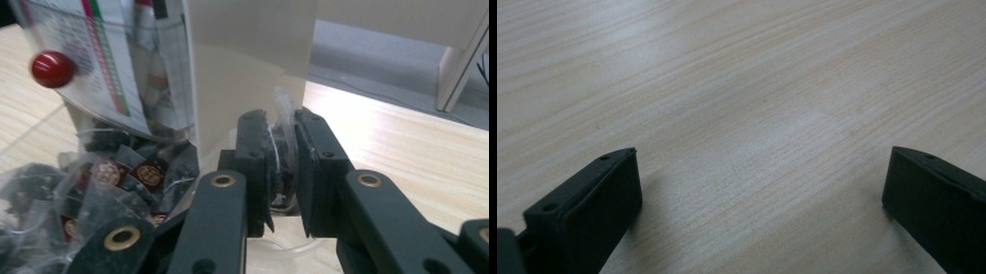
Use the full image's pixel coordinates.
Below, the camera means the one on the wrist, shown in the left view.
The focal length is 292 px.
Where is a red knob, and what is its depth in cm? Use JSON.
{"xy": [52, 69], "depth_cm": 12.9}
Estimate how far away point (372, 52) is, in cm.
195.3
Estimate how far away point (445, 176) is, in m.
0.271
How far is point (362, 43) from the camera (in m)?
2.062
